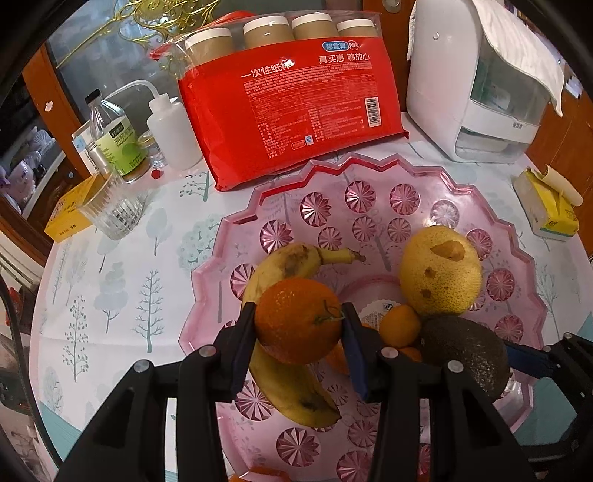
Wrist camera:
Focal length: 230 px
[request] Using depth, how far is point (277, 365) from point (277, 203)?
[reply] I'd say 122 millimetres.
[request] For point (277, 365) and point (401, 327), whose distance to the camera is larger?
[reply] The farther one is point (401, 327).
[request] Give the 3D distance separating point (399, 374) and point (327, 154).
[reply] Close to 286 millimetres.
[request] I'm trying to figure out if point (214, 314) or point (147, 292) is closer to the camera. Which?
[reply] Point (214, 314) is closer.
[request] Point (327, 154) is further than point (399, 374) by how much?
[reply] Point (327, 154) is farther by 227 millimetres.
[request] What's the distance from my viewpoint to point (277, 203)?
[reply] 182 millimetres from the camera.
